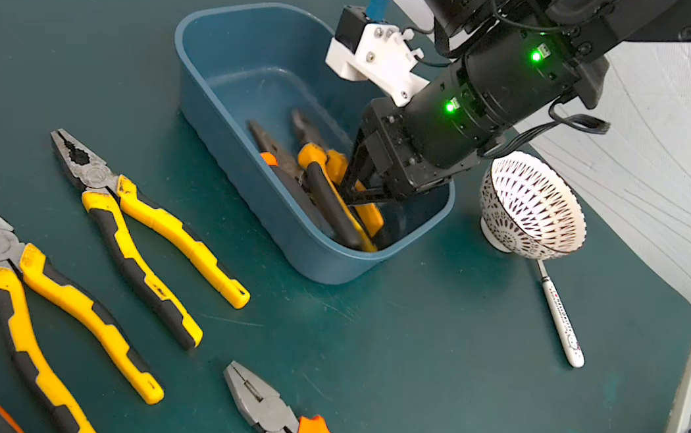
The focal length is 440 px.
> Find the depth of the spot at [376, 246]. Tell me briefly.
The depth at the spot at [376, 246] is 37.0 centimeters.
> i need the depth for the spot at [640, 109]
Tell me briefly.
The spot at [640, 109] sits 55.8 centimeters from the camera.
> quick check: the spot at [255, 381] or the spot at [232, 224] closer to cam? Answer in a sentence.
Depth-wise, of the spot at [255, 381] and the spot at [232, 224], the nearer is the spot at [255, 381].
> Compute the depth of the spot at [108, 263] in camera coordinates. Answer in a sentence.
The distance between the camera and the spot at [108, 263] comes out to 28.9 centimeters.
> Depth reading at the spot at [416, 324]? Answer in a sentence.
From the lens, the spot at [416, 324] is about 36.8 centimeters away.
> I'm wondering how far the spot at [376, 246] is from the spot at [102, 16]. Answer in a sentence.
The actual distance between the spot at [102, 16] and the spot at [376, 246] is close to 31.7 centimeters.
